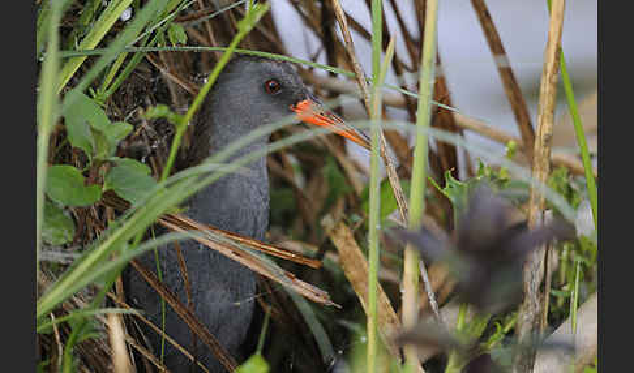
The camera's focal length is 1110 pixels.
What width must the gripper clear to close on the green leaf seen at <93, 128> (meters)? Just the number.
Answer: 0.019
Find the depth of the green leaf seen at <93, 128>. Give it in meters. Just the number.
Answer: 0.493
